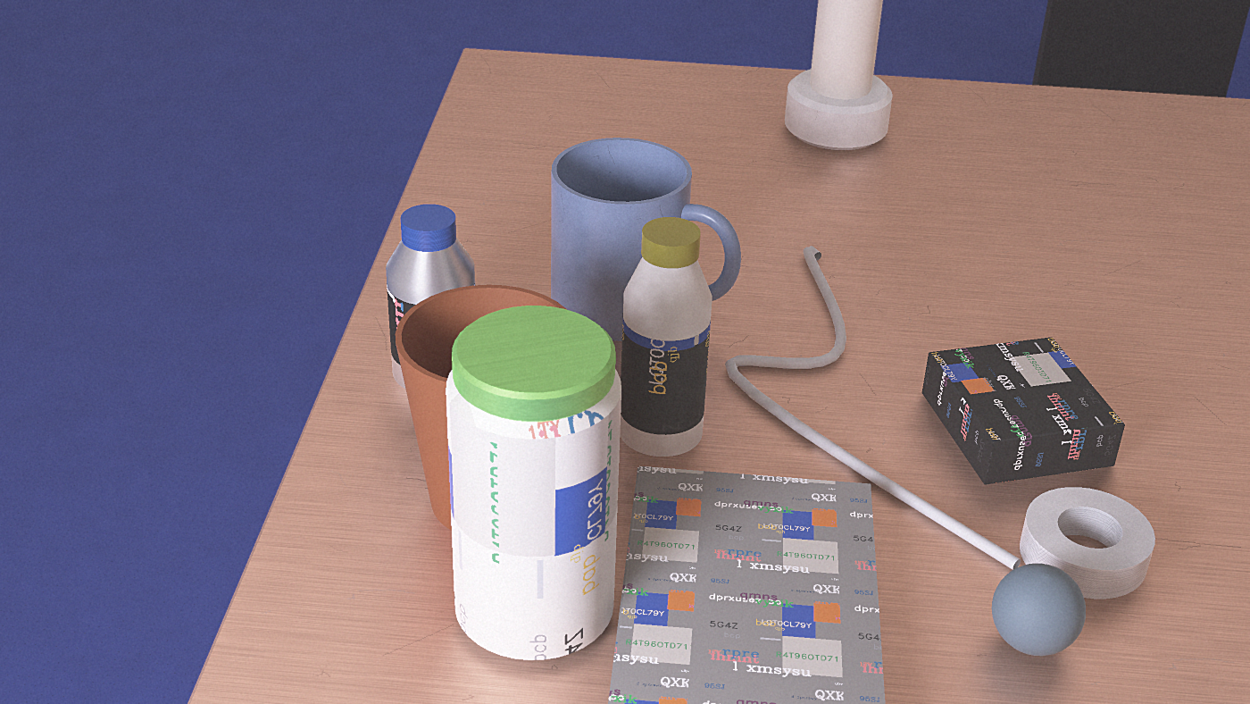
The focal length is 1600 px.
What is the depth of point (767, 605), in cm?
75.3
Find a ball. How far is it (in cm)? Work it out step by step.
Pixel: (1038, 609)
Endpoints: (992, 609), (1085, 609)
Apparent size = 1085 - 992 = 93 px
Physical size ≈ 4.2 cm
Distance from the camera = focal length · physical size / apparent size = 1600 · 4.2 / 93 = 72.3 cm
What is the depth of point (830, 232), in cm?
107.7
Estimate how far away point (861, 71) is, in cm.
115.7
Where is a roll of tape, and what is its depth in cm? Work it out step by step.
Pixel: (1096, 523)
Endpoints: (1024, 524), (1149, 560)
Apparent size = √((1149 - 1024)² + (560 - 524)²) = 130 px
Physical size ≈ 6.1 cm
Distance from the camera = focal length · physical size / apparent size = 1600 · 6.1 / 130 = 75.1 cm
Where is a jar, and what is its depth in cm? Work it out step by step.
Pixel: (534, 480)
Endpoints: (533, 305), (533, 659)
Apparent size = 659 - 305 = 354 px
Physical size ≈ 16.3 cm
Distance from the camera = focal length · physical size / apparent size = 1600 · 16.3 / 354 = 73.7 cm
